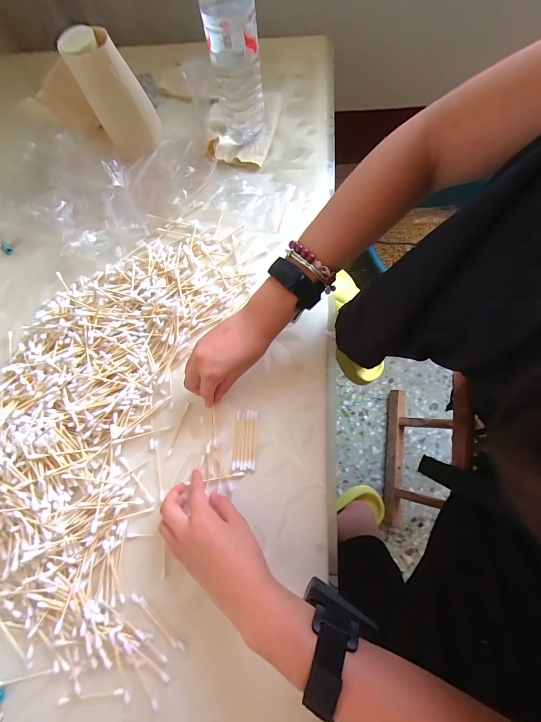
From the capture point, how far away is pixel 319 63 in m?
0.46

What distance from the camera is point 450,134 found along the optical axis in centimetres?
22.8

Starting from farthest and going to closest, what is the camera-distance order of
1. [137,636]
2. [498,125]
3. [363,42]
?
[363,42], [137,636], [498,125]

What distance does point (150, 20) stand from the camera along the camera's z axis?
2.081 feet

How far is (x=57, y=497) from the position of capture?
34.8 cm

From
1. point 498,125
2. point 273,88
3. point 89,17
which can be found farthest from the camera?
point 89,17

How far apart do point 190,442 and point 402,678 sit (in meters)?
0.27

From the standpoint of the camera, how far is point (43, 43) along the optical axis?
2.111ft

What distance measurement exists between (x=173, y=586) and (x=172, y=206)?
49.1 cm

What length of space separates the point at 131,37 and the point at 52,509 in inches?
37.56

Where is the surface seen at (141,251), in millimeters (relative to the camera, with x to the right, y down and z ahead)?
(-188, -158, 439)

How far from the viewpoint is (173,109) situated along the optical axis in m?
0.49

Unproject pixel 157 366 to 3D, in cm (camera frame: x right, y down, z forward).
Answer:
(-14.4, 0.8, 38.2)

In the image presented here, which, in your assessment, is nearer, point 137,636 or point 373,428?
point 137,636

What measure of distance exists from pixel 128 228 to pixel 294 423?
36.5 centimetres

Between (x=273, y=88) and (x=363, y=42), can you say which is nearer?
(x=363, y=42)

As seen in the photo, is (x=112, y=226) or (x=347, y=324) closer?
(x=347, y=324)

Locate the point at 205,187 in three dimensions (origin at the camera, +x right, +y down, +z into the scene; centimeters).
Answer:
(-9.7, -25.8, 44.8)

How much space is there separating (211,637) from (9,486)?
27.4 cm

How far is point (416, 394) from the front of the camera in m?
0.74

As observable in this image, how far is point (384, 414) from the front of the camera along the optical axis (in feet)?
2.44

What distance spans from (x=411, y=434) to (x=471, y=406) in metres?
0.30

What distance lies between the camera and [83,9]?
0.62 meters
